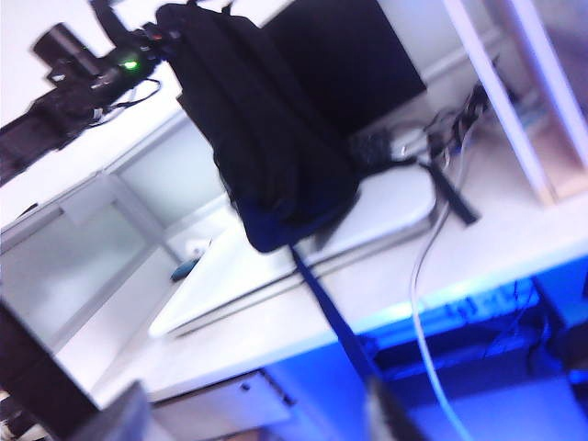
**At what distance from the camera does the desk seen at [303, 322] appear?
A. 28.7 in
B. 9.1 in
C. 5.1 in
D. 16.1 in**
A.

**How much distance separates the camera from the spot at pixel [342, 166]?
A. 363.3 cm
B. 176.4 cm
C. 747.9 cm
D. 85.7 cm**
D.

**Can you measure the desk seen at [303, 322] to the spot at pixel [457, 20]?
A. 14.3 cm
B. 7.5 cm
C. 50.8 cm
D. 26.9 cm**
C.

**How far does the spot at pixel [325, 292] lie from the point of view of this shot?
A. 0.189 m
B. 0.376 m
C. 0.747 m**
C.

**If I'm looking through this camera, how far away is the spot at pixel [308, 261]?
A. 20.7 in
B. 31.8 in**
B.

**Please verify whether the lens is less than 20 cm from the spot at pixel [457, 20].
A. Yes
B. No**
B.

